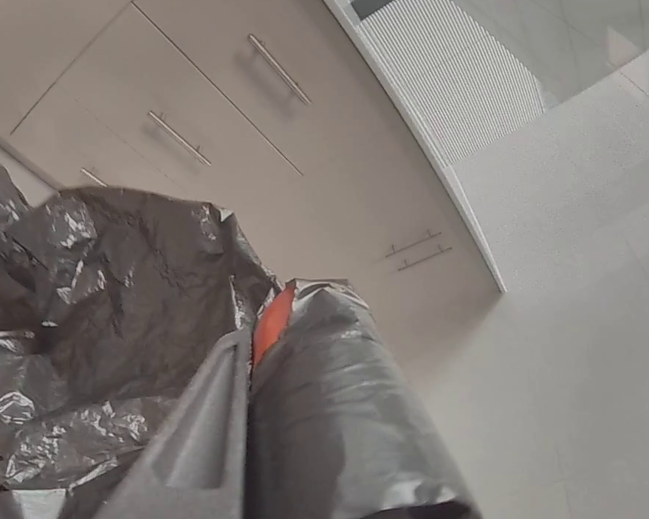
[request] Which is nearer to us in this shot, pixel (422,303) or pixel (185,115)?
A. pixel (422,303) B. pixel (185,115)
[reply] B
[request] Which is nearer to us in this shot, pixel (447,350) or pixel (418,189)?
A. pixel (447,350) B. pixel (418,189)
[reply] B
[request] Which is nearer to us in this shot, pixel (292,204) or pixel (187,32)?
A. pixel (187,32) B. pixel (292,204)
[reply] A
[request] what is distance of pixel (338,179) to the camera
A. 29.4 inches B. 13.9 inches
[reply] A
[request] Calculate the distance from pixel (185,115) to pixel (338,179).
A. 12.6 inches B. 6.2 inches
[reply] A
